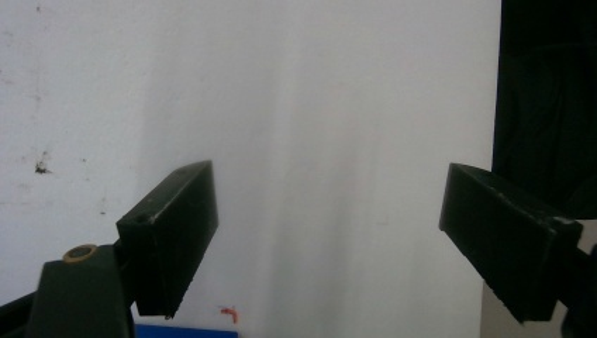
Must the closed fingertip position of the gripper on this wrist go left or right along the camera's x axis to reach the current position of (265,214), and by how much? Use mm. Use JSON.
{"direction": "left", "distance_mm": 29}

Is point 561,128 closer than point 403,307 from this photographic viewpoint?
No

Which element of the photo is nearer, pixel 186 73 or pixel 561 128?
pixel 186 73

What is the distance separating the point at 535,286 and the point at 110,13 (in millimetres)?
222

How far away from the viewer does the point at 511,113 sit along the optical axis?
28.2cm

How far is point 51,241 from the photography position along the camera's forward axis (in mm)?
174

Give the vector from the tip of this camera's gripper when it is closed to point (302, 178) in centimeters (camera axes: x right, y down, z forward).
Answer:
(-0.8, -0.2, 6.1)

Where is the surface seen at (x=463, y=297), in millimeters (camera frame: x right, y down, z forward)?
(96, 75, 177)

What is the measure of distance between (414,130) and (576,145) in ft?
0.70

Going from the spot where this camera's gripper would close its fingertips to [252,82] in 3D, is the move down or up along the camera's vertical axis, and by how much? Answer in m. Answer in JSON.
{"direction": "up", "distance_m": 0.057}

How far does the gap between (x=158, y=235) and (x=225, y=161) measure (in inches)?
4.28

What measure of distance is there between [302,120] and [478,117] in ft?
0.33

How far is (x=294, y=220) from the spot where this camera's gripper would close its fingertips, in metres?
0.07

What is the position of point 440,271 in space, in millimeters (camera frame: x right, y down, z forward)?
(82, 59, 176)

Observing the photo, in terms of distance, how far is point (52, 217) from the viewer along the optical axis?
17.4 cm

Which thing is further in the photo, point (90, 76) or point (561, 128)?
point (561, 128)

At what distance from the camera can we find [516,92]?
285 millimetres

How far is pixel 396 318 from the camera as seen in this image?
0.18m

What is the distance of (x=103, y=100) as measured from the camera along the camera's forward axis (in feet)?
0.57

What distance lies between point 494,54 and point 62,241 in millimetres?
270

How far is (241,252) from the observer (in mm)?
175

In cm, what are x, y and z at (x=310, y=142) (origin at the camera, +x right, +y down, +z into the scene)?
(0.7, -1.5, 17.4)

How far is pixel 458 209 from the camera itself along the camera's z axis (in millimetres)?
95

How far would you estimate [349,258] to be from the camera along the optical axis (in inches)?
6.91

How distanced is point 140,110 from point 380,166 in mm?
141
